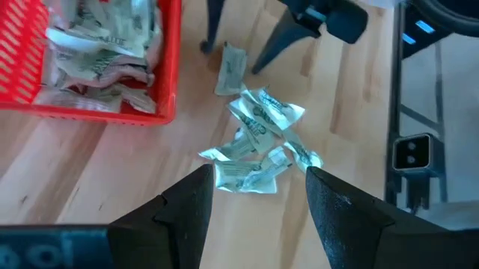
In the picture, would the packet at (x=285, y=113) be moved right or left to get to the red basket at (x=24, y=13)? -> left
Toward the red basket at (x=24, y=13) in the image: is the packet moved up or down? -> up
